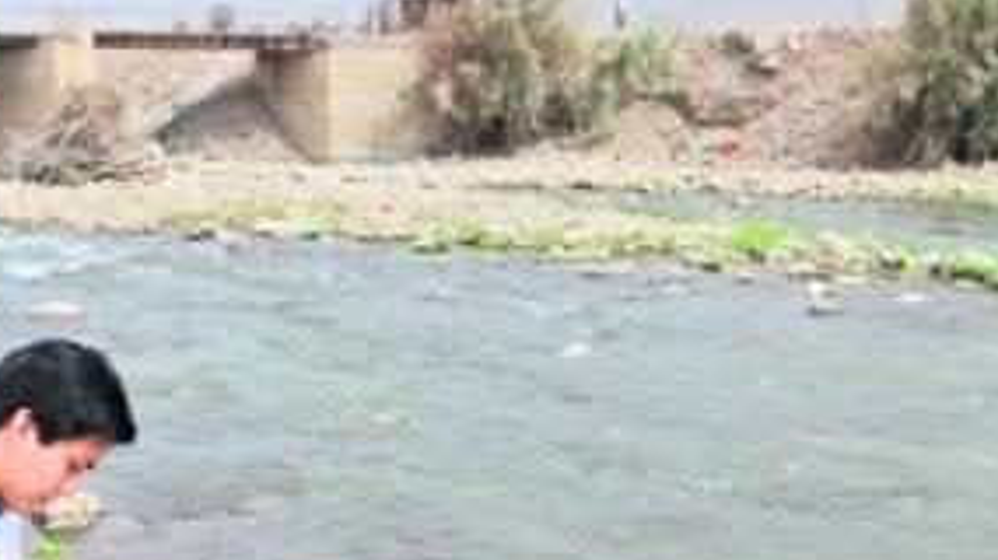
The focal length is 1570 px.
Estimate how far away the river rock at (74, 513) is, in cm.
857.8
